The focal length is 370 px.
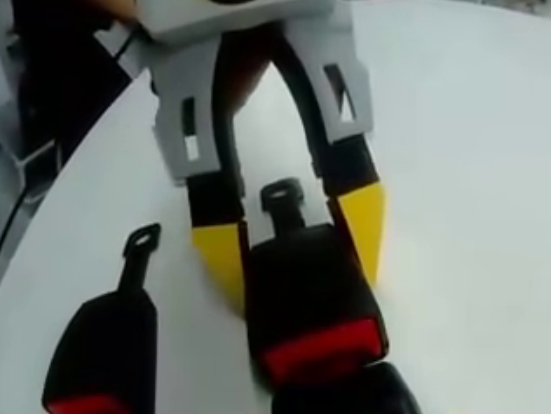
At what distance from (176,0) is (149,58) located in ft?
0.124

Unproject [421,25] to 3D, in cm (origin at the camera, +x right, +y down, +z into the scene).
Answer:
(30.3, -42.6, 72.1)

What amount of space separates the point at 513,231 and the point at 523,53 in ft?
1.537

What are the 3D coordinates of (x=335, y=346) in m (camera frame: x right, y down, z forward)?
(0.020, 0.048, 0.120)

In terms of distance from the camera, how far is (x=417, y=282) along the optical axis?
163 millimetres

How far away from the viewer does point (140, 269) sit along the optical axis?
0.747ft

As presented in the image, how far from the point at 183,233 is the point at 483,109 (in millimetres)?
284

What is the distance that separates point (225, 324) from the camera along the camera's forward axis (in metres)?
0.176

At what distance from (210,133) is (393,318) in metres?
0.112

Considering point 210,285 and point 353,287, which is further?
point 210,285

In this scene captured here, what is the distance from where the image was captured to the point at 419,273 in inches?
6.58

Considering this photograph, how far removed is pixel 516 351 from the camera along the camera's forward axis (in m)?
0.117

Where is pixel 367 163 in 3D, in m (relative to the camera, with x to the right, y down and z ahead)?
(0.039, -0.020, 0.158)

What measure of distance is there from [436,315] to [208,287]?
12.2cm

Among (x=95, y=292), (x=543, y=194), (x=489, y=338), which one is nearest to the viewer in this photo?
(x=489, y=338)

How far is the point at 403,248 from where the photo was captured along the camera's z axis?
183mm

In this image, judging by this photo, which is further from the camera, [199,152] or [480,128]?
[480,128]

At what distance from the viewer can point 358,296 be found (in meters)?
0.130

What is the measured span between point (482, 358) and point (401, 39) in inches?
25.05

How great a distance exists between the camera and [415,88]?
37.5 centimetres

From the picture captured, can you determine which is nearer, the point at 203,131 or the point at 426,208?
the point at 203,131

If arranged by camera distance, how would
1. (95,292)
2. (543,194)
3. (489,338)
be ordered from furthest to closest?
(95,292), (543,194), (489,338)

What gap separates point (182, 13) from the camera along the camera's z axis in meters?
0.112
